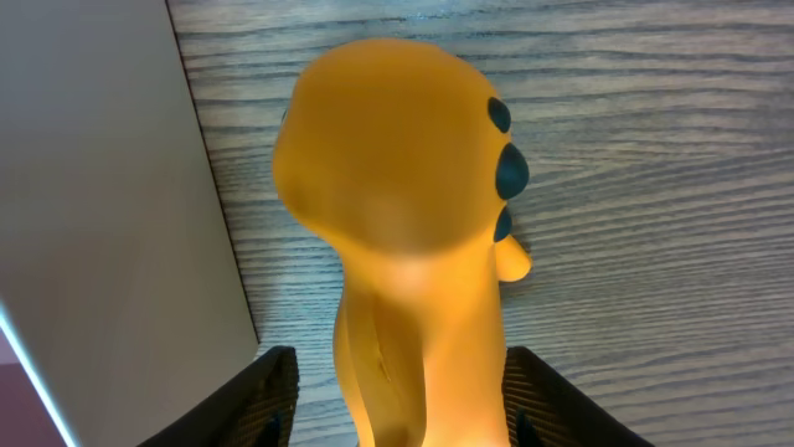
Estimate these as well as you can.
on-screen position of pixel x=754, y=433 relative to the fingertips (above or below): below
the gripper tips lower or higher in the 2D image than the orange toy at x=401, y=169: lower
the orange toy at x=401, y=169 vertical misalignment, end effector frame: up: 4 cm
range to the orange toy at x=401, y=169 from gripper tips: 5 cm
